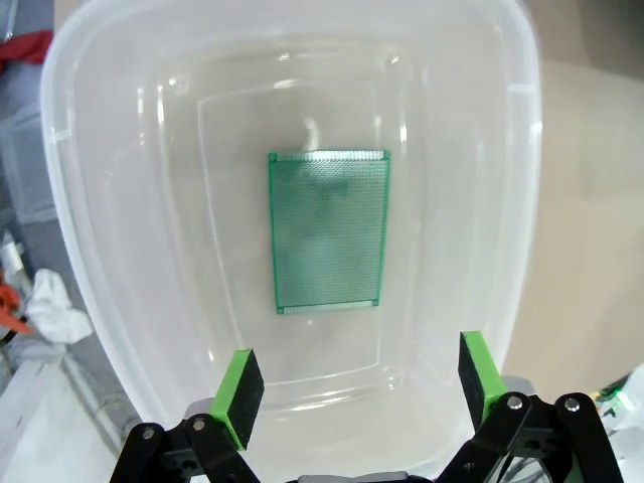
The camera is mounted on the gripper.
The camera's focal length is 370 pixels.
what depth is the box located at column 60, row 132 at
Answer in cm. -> 11.6 cm.
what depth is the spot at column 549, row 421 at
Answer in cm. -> 8.5 cm.
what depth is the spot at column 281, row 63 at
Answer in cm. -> 20.6 cm.
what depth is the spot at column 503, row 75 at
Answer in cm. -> 14.2 cm.
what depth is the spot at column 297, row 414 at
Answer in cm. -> 32.7 cm.
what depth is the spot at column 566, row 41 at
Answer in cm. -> 21.9 cm.
